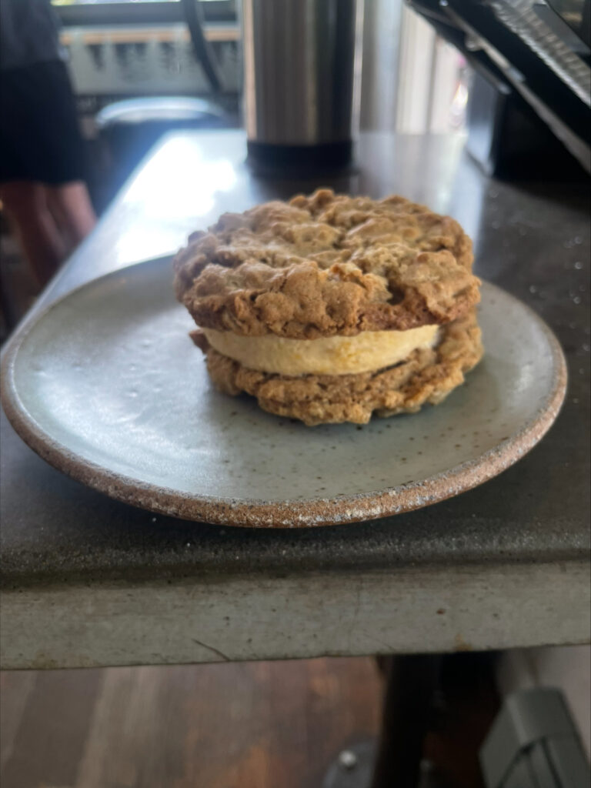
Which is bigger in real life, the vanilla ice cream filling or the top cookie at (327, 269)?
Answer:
top cookie
